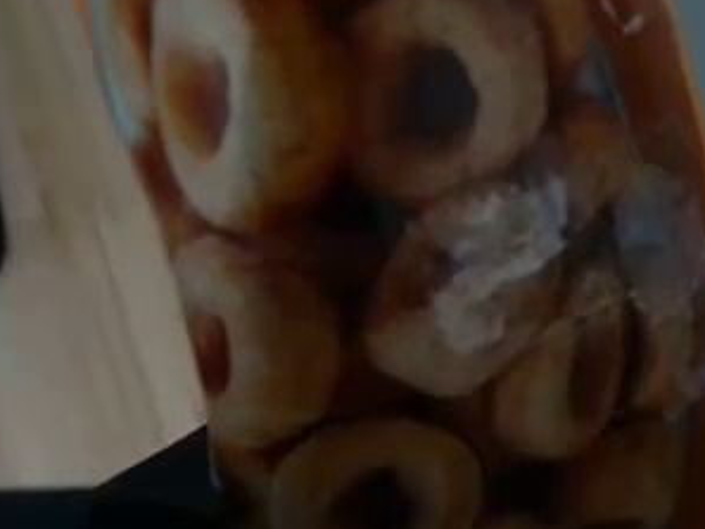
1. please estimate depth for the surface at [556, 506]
Approximately 6.2 centimeters
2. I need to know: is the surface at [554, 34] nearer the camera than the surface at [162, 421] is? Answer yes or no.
Yes
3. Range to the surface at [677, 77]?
Approximately 6.1 centimeters
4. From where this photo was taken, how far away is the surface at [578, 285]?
Approximately 5.9 centimeters
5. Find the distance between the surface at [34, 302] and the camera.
Approximately 40.7 centimeters
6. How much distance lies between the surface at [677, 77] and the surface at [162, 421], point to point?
Approximately 38.0 centimeters
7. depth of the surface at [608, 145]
Approximately 5.9 centimeters
